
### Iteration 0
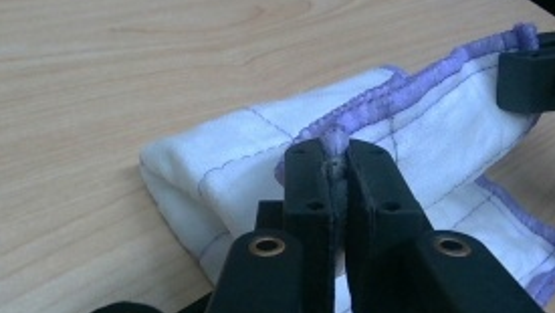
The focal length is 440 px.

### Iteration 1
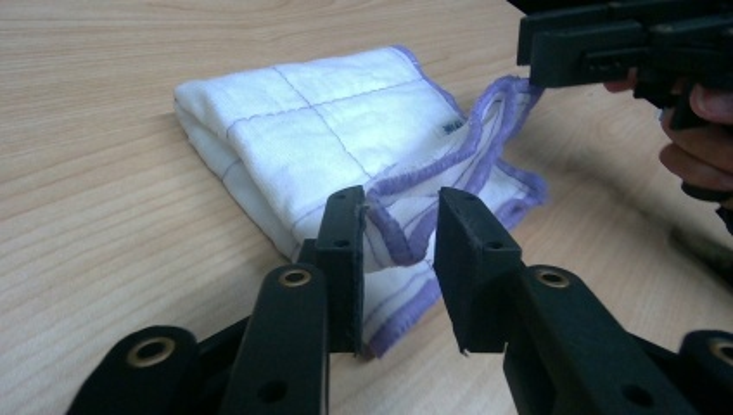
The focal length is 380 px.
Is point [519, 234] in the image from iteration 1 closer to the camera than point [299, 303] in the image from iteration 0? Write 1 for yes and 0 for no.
0
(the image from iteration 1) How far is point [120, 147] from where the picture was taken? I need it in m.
about 0.150 metres
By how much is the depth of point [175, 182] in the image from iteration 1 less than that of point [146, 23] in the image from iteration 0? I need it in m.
0.095 metres
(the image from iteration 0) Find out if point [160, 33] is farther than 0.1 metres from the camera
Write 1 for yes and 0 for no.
1
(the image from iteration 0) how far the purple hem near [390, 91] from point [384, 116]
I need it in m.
about 0.008 metres
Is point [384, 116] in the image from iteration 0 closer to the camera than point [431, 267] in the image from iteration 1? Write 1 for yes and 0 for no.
1
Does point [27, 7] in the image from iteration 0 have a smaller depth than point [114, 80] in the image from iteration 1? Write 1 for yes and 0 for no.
0
